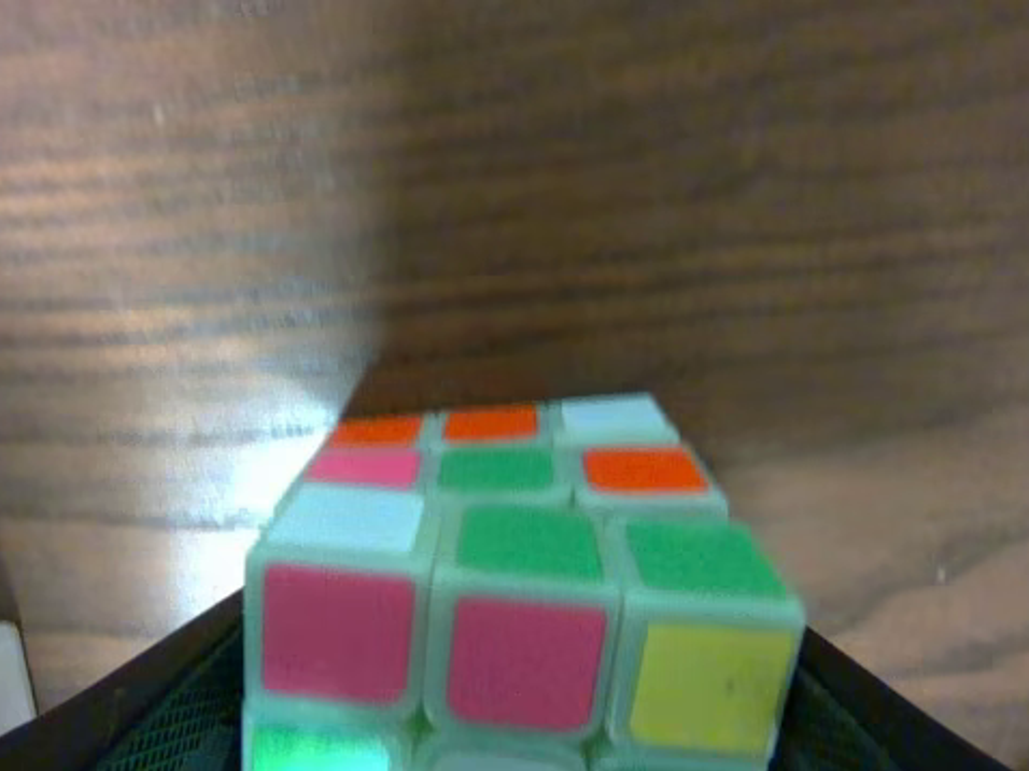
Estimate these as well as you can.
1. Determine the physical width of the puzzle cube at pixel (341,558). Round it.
2 cm
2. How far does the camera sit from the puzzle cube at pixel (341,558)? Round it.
7 cm
